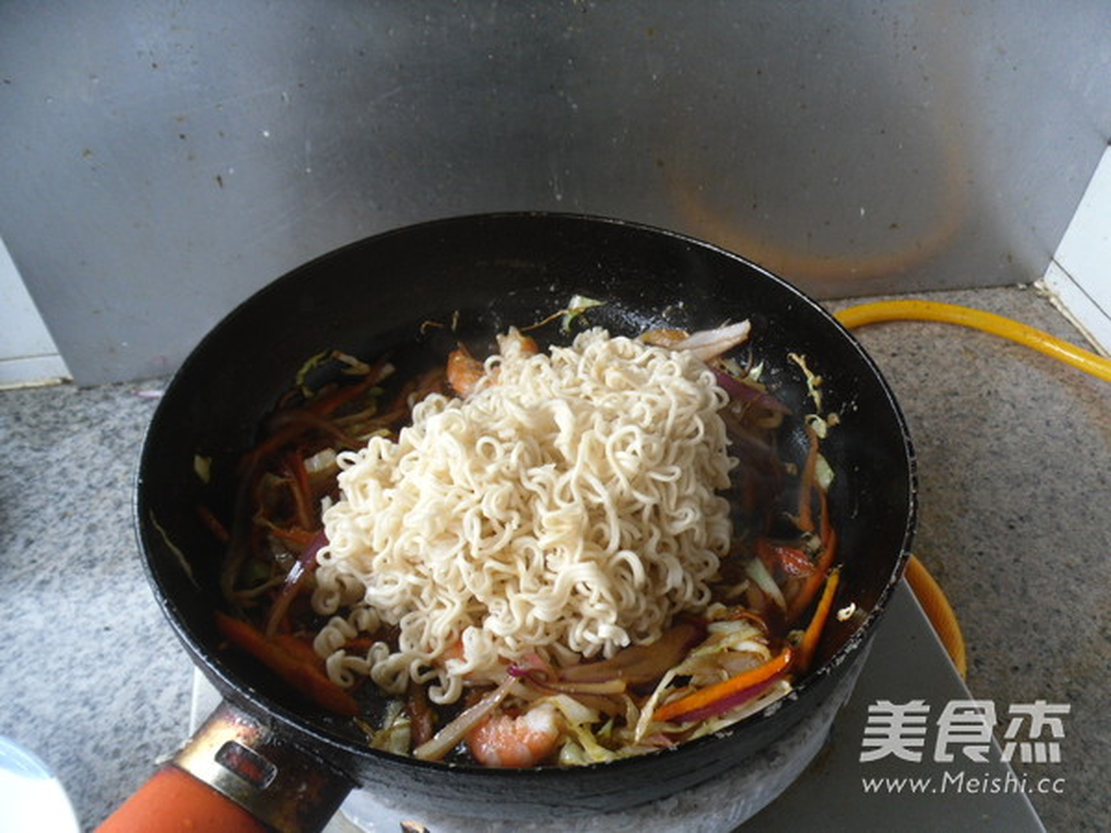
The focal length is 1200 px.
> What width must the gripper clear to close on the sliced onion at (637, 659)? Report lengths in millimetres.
about 12 millimetres
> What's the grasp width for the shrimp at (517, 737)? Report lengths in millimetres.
about 16 millimetres
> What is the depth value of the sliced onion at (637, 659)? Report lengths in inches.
about 15.4 inches
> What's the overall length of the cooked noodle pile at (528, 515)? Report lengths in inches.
about 6.3 inches
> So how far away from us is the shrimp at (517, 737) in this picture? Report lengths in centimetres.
about 37.1 centimetres
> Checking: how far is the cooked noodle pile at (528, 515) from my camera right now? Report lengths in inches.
about 16.0 inches
